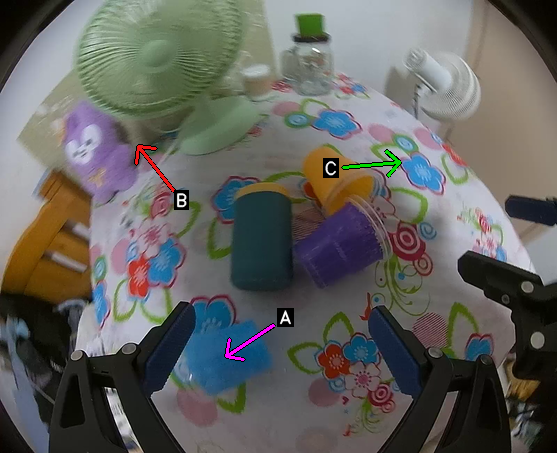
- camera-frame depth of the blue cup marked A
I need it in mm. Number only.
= 162
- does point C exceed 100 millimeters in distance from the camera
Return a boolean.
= true
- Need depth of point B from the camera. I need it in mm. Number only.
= 384
